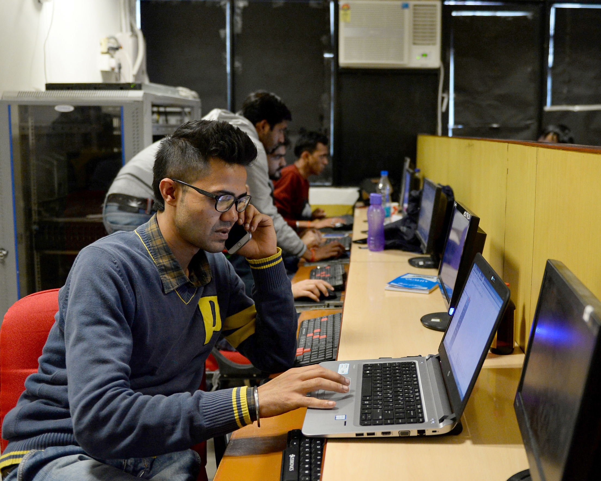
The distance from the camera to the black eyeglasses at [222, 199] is 186 cm.
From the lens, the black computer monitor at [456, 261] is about 218 cm away.
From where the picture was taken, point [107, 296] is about 168 cm away.
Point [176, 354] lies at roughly 185 cm from the camera.
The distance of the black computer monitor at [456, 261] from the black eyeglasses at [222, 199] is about 68 cm.
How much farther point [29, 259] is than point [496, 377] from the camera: 125 cm.
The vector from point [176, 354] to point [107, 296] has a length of 25 cm.
